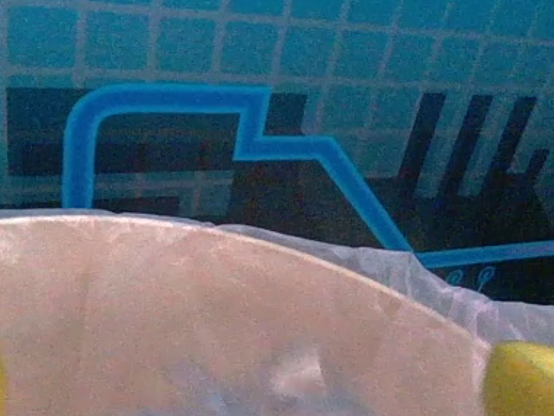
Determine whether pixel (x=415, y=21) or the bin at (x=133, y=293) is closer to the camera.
bin at (x=133, y=293)
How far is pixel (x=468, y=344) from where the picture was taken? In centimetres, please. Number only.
16.5
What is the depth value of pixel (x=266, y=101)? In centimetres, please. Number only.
34.0
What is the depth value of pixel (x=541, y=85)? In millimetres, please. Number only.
424
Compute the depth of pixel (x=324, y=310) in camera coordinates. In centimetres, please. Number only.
18.7
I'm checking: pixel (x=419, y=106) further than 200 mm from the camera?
Yes
